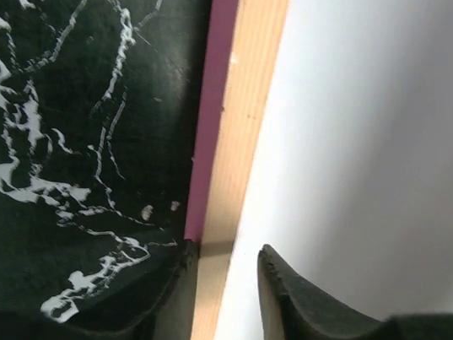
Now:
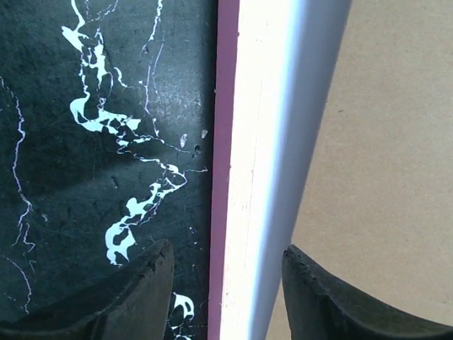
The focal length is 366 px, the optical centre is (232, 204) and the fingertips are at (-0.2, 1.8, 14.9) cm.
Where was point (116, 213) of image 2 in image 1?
[56, 287]
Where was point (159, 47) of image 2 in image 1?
[117, 107]
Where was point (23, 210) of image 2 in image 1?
out of view
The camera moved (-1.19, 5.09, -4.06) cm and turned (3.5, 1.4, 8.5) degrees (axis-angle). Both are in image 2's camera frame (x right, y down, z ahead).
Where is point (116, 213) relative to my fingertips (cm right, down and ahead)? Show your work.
In image 1: (56, 287)
Lens distortion: small
With the camera's turn undone = (56, 287) rotated by (-3.5, -1.4, -8.5) degrees = (58, 339)
Disparity in y = 339 - 213 = 126 px
Pixels from centre = 339 - 204 = 135 px
Depth = (focal length * move down - pixels from centre * move ahead) / disparity = (366 * 5.09 - 135 * (-4.06)) / 126 = (1862.94 - (-548.1)) / 126 = 2411.04 / 126 = 19.1 cm
Right of the camera = (x - centre x) * depth / focal length = (116 - 232) * 19.1 / 366 = -6.1 cm
Down from the camera = (y - centre y) * depth / focal length = (213 - 204) * 19.1 / 366 = 0.5 cm
From the fingertips = (right, down, depth) - fingertips = (-6.1, 0.5, 19.1) - (-0.2, 1.8, 14.9) = (-5.9, -1.3, 4.2) cm
Is that point where the fingertips would close? no
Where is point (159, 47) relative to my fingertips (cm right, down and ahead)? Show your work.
In image 1: (117, 107)
Lens distortion: small
With the camera's turn undone = (117, 107) rotated by (-3.5, -1.4, -8.5) degrees = (97, 148)
Disparity in y = 148 - 47 = 101 px
Pixels from centre = 148 - 204 = -56 px
Depth = (focal length * move down - pixels from centre * move ahead) / disparity = (366 * 5.09 - (-56) * (-4.06)) / 101 = (1862.94 - 227.36) / 101 = 1635.58 / 101 = 16.2 cm
Right of the camera = (x - centre x) * depth / focal length = (159 - 232) * 16.2 / 366 = -3.2 cm
Down from the camera = (y - centre y) * depth / focal length = (47 - 204) * 16.2 / 366 = -6.9 cm
From the fingertips = (right, down, depth) - fingertips = (-3.2, -6.9, 16.2) - (-0.2, 1.8, 14.9) = (-3.0, -8.7, 1.3) cm
Is that point where the fingertips would close? no
